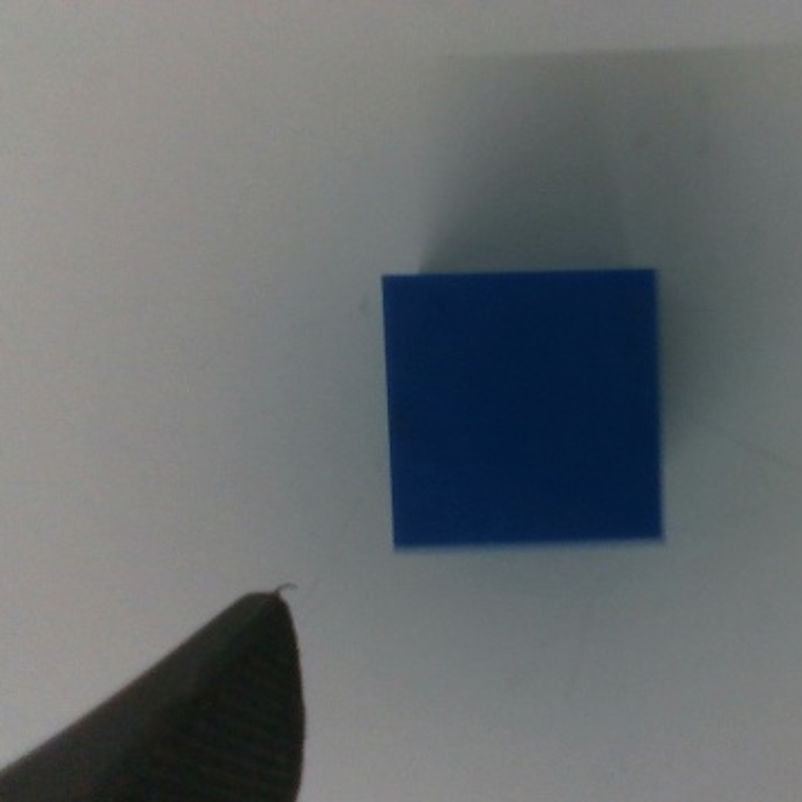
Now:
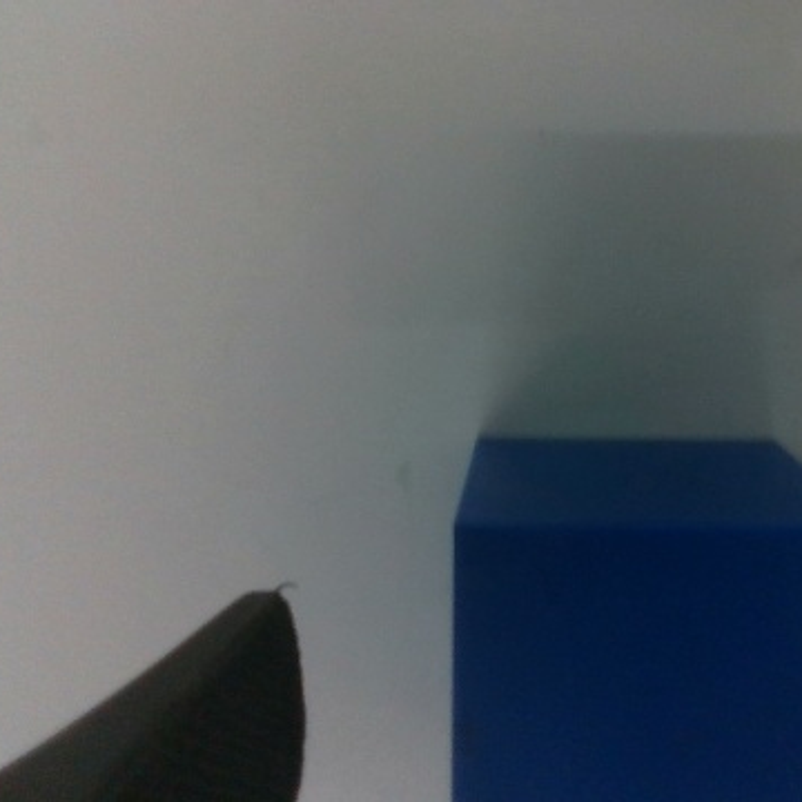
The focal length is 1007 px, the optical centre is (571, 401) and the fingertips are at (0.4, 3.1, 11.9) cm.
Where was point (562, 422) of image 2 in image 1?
[475, 260]
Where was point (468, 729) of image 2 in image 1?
[392, 407]
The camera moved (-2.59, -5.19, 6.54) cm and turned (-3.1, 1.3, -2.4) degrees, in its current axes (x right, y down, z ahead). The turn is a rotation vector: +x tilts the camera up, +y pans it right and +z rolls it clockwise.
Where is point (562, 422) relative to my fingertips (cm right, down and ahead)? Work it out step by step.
Same point in image 1: (475, 260)
Lens distortion: small
Corrected for the turn = (475, 260) rotated by (3.1, -1.3, 2.4) degrees = (458, 199)
Shift in y = 199 - 422 = -223 px
Pixels from centre = 199 - 401 = -202 px
Depth = (focal length * move down - pixels from centre * move ahead) / shift = (1007 * (-5.19) - (-202) * 6.54) / (-223) = (-5226.33 - (-1321.08)) / (-223) = -3905.25 / (-223) = 17.5 cm
Right of the camera = (x - centre x) * depth / focal length = (562 - 571) * 17.5 / 1007 = -0.2 cm
Down from the camera = (y - centre y) * depth / focal length = (422 - 401) * 17.5 / 1007 = 0.4 cm
From the fingertips = (right, down, depth) - fingertips = (-0.2, 0.4, 17.5) - (0.4, 3.1, 11.9) = (-0.6, -2.7, 5.6) cm
Between the fingers? no
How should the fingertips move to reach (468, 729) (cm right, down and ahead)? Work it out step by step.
Same point in image 1: (392, 407)
Lens distortion: small
Corrected for the turn = (392, 407) rotated by (3.1, -1.3, 2.4) degrees = (369, 344)
Shift in y = 344 - 729 = -385 px
Pixels from centre = 344 - 401 = -57 px
Depth = (focal length * move down - pixels from centre * move ahead) / shift = (1007 * (-5.19) - (-57) * 6.54) / (-385) = (-5226.33 - (-372.78)) / (-385) = -4853.55 / (-385) = 12.6 cm
Right of the camera = (x - centre x) * depth / focal length = (468 - 571) * 12.6 / 1007 = -1.3 cm
Down from the camera = (y - centre y) * depth / focal length = (729 - 401) * 12.6 / 1007 = 4.1 cm
From the fingertips = (right, down, depth) - fingertips = (-1.3, 4.1, 12.6) - (0.4, 3.1, 11.9) = (-1.7, 1.0, 0.7) cm
Between the fingers? maybe
